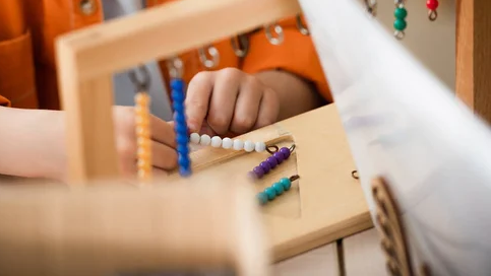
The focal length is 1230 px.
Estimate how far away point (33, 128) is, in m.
0.954
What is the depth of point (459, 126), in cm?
69.7
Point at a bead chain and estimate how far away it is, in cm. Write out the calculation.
Location: (143, 136)
Endpoints: (141, 91), (145, 180)
Apparent span = sqrt((145 - 141)^2 + (180 - 91)^2) = 89 px
True span ≈ 5.5 cm
Distance = focal length * true span / apparent span = 1230 * 5.5 / 89 = 76.0 cm
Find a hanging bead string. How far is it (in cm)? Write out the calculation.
Location: (180, 116)
Endpoints: (175, 58), (185, 177)
Apparent span = sqrt((185 - 175)^2 + (177 - 58)^2) = 119 px
True span ≈ 7.8 cm
Distance = focal length * true span / apparent span = 1230 * 7.8 / 119 = 80.6 cm
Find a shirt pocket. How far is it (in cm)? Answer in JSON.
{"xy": [10, 70], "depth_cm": 116.5}
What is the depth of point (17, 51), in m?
1.167
